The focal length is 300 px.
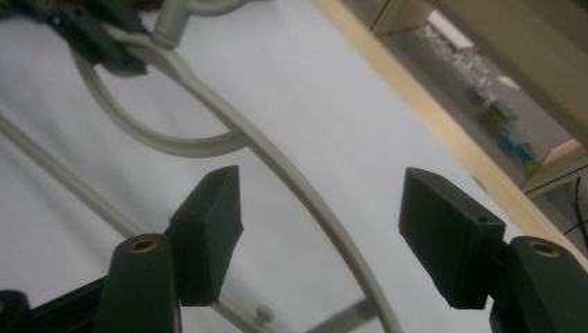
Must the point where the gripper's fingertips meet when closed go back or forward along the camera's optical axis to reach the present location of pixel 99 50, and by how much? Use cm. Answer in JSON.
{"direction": "forward", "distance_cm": 3.9}

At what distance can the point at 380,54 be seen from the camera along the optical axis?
0.473m

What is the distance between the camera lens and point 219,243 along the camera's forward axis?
7.7 cm

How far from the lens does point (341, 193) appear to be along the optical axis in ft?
0.977

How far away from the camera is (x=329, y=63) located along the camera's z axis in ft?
1.309

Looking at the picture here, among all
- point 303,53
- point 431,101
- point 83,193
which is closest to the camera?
point 83,193

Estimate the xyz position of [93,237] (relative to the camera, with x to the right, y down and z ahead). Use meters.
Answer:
(-0.140, 0.050, 0.209)

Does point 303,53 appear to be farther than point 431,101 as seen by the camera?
No

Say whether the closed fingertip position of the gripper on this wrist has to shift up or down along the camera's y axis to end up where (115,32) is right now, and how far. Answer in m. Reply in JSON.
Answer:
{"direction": "up", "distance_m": 0.075}

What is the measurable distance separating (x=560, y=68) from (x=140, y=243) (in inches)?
63.08

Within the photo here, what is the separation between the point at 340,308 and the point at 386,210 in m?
0.111

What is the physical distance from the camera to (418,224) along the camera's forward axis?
9.4cm

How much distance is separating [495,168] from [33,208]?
1.695 ft

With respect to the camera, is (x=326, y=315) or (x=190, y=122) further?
(x=190, y=122)

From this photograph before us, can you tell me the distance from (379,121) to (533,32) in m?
1.281

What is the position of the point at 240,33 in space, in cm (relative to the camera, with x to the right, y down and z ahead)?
(-6.5, -16.3, 37.1)

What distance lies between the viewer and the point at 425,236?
0.090 metres

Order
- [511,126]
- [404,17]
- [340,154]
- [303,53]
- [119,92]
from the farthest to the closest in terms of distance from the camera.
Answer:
[404,17] > [511,126] > [303,53] > [340,154] > [119,92]

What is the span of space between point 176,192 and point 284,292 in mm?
117

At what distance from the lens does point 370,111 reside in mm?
376

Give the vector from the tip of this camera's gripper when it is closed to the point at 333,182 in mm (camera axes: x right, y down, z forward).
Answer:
(31, 9, 189)

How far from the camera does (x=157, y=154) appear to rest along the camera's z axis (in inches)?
10.08

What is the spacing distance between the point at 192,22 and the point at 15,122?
20.5 centimetres

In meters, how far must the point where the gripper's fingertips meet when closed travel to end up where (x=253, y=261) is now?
0.147

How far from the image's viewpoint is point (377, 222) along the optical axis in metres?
0.294

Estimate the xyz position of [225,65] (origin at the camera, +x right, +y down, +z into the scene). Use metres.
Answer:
(-0.076, -0.112, 0.335)

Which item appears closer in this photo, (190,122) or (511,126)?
(190,122)
